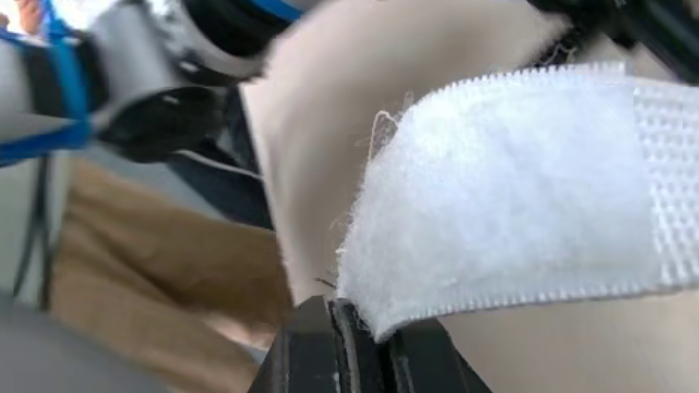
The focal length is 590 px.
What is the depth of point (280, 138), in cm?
34.1
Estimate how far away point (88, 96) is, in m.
0.28
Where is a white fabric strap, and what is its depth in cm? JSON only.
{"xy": [566, 183], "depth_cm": 6.3}
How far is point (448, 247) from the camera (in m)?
0.07
